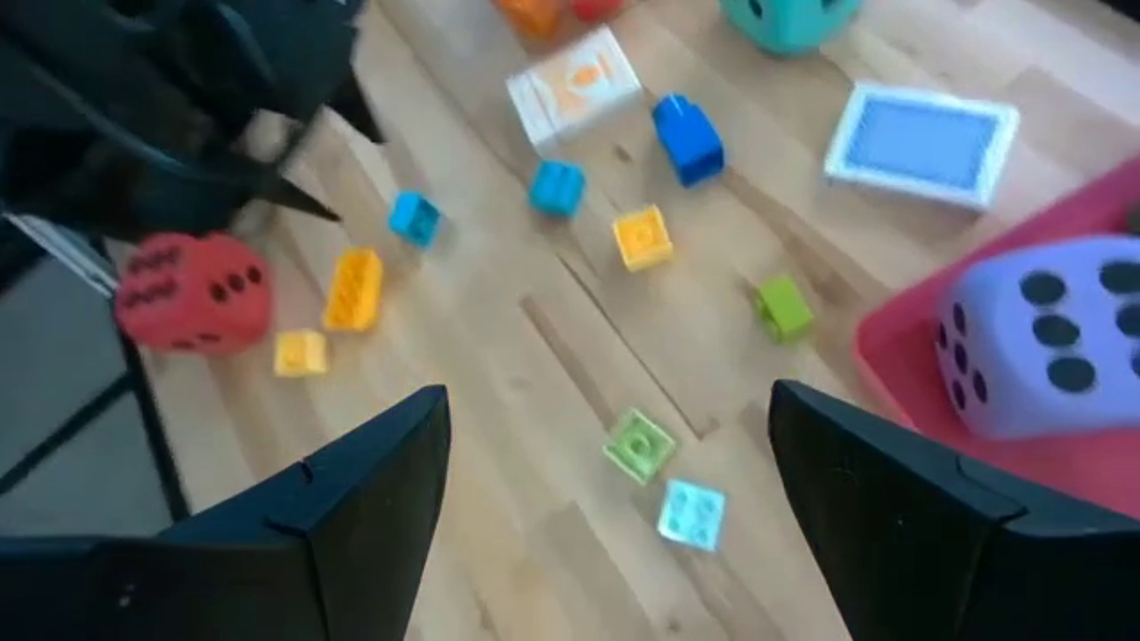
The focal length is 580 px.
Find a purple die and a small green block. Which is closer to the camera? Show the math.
Purple die: at (1039, 314), depth ≈ 24.8 cm
Small green block: at (643, 446), depth ≈ 34.9 cm
Comparison: 24.8 < 34.9
Closer: purple die
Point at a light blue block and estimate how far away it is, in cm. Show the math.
Location: (686, 526)
Edges: (663, 508), (720, 522)
Size in pixels = √((720 − 663)² + (522 − 508)²) = 59 px
Real size ≈ 3.2 cm
Depth = focal length × real size ÷ size in pixels = 580 × 3.2 ÷ 59 = 31.5 cm
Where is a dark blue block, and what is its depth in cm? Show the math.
Location: (686, 134)
Edges: (668, 95), (708, 176)
Size in pixels = √((708 − 668)² + (176 − 95)²) = 90 px
Real size ≈ 6.2 cm
Depth = focal length × real size ÷ size in pixels = 580 × 6.2 ÷ 90 = 40.0 cm
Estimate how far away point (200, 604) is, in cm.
4.3
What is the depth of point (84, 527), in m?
1.636
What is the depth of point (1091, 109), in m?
0.337
